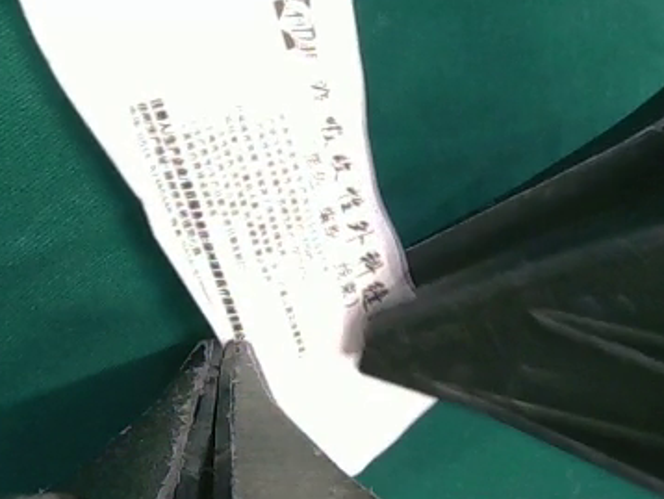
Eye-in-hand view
What's the distance from my viewpoint to point column 39, row 429? No need to be exact. 13 cm
Can you estimate how far point column 551, row 106 is from point column 408, row 321? No need to be exact. 10 cm
Ranking point column 394, row 110 and point column 125, row 371 by distance from the camera, which comes out farther? point column 394, row 110
closest to cam between point column 551, row 106 and point column 408, row 321? point column 408, row 321
How far is point column 125, row 371 from point column 39, row 429? No need to be exact. 2 cm
